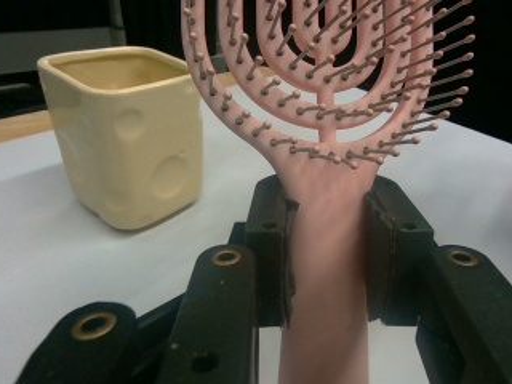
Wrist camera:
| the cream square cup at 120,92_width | 99 millimeters |
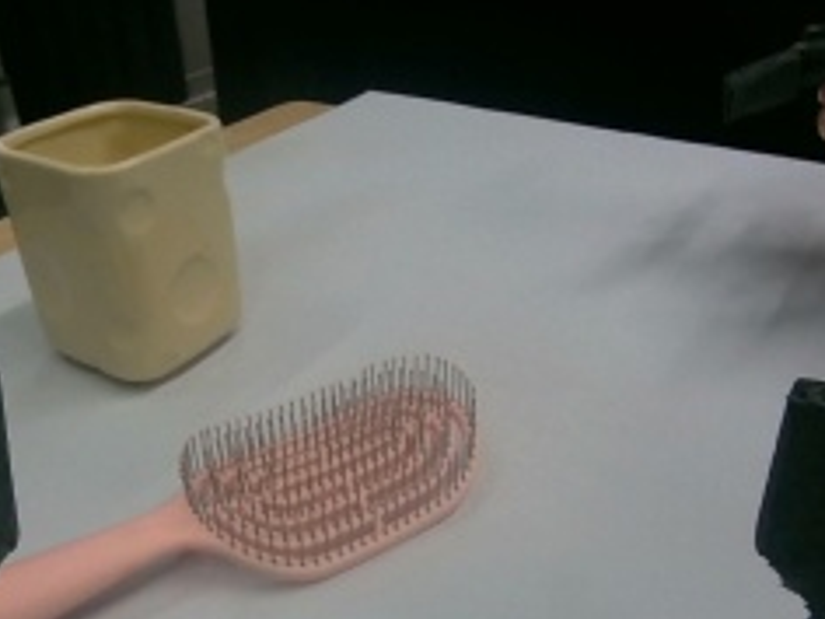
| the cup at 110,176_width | 97 millimeters |
